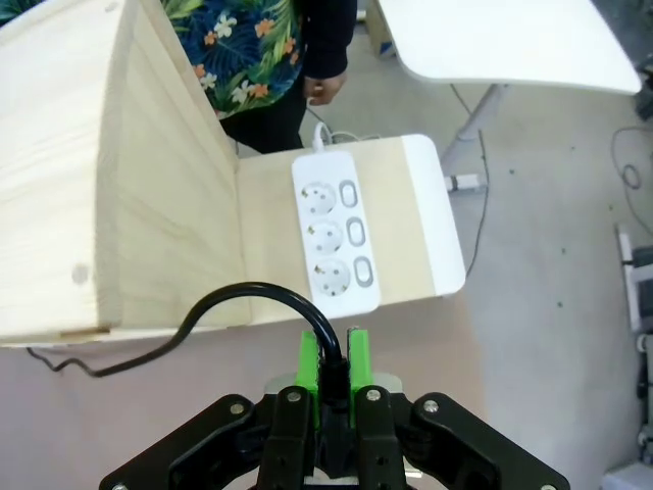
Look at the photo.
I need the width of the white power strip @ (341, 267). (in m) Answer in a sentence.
For the white power strip @ (341, 267), the width is 0.069 m.
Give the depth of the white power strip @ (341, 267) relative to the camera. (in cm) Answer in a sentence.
In this image, the depth of the white power strip @ (341, 267) is roughly 37.1 cm.
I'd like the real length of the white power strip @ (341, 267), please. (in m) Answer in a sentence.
In real life, the white power strip @ (341, 267) is about 0.177 m long.
